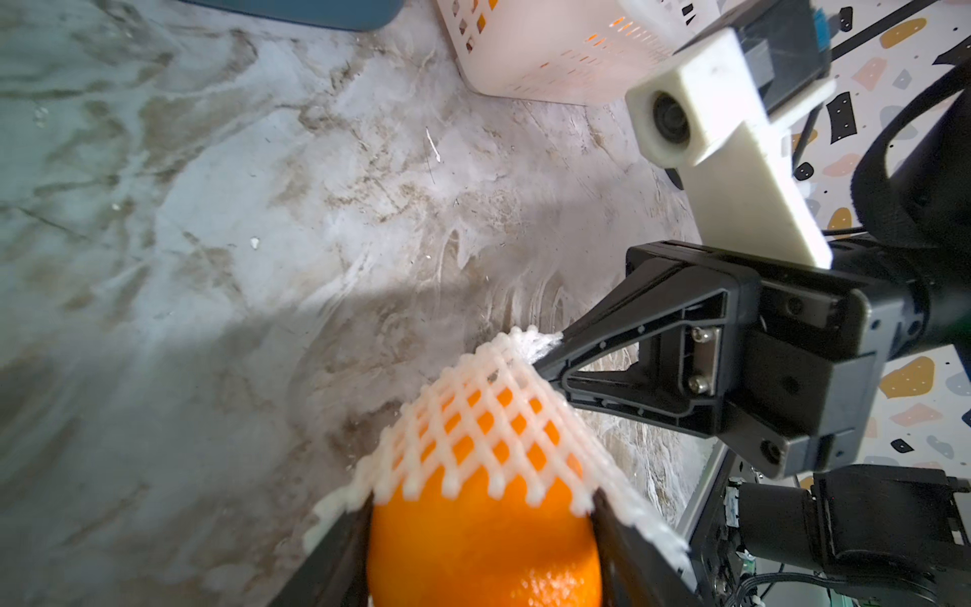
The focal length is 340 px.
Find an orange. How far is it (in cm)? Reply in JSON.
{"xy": [473, 549], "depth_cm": 7.1}
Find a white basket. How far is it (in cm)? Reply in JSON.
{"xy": [564, 51], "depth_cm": 17.8}
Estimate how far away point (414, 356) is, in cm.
15.6
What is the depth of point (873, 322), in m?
0.102
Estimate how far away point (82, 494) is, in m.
0.087
